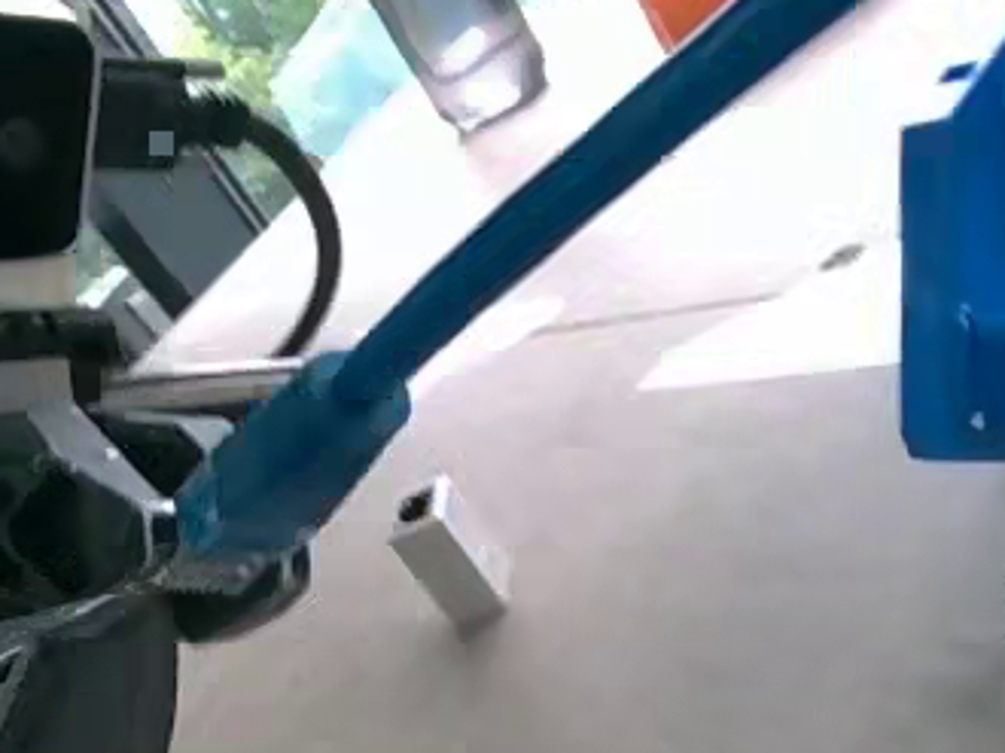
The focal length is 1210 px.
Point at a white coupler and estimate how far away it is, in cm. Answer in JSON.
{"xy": [446, 547], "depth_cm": 31.8}
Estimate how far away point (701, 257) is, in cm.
41.6
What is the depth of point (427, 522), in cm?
31.5
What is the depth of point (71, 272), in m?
0.21
